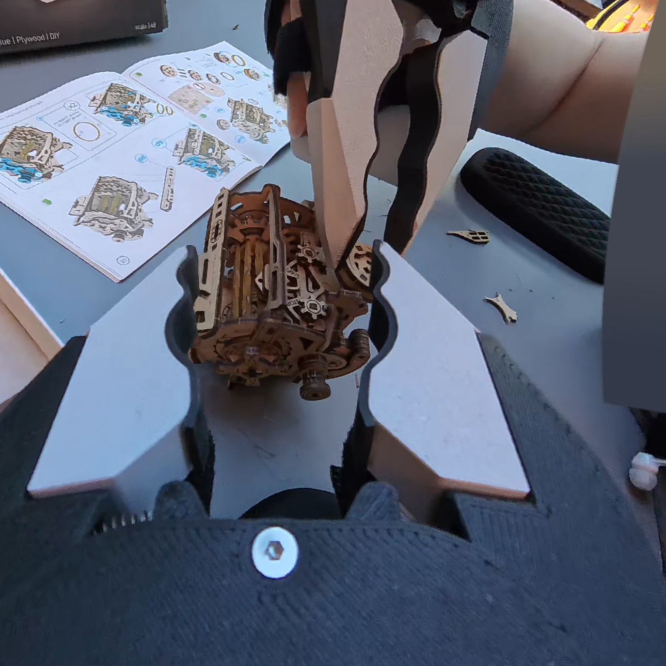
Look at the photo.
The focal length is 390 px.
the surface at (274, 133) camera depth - 31cm
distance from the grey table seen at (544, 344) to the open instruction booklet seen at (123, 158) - 33cm
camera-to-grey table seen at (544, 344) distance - 32cm
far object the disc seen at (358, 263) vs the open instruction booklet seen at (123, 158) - the open instruction booklet
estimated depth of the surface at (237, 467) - 18cm
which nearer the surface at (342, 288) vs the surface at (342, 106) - the surface at (342, 106)
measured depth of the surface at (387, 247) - 13cm
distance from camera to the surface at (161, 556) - 5cm
